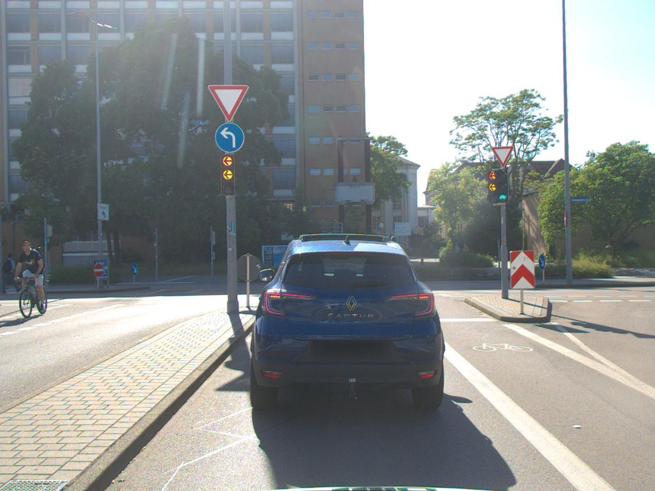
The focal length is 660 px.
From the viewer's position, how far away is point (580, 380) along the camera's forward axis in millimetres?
7560

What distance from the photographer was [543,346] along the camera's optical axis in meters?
9.90

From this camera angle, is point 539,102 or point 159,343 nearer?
point 159,343

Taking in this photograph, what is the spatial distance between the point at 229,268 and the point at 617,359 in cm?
4344

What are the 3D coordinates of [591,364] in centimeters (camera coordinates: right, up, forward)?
(341, -147, 846)

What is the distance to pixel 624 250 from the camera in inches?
2127

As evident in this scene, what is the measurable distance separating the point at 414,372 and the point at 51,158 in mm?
50441

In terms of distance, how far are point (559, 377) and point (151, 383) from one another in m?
4.62

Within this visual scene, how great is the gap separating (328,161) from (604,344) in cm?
7053

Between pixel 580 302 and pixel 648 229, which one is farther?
pixel 648 229

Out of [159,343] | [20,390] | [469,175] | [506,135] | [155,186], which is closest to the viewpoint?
[20,390]

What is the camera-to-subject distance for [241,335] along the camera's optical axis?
34.6ft

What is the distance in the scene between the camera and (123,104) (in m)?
51.7

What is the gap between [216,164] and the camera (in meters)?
52.4

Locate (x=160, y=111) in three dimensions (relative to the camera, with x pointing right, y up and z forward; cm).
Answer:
(-1261, 967, 5037)

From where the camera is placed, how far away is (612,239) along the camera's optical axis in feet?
152

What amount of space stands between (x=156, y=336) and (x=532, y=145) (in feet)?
199

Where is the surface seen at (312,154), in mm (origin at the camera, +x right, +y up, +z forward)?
(-1829, 10387, 79559)

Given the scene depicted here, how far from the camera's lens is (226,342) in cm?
965

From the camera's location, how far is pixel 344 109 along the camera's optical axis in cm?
7974

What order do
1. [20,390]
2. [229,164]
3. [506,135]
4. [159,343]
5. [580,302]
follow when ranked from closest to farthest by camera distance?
[20,390]
[159,343]
[580,302]
[229,164]
[506,135]

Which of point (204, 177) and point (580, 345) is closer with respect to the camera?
point (580, 345)

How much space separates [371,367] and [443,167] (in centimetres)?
7537
